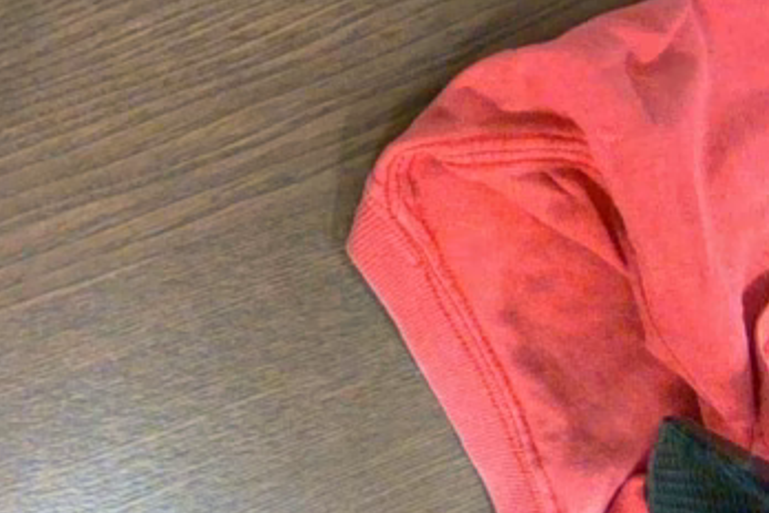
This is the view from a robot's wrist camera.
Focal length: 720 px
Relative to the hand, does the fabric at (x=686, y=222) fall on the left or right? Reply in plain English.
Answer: The fabric at (x=686, y=222) lies to the gripper's right.
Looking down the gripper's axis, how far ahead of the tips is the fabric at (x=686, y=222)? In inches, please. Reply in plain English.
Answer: The approach depth from the fingertips to the fabric at (x=686, y=222) is about 4 in.
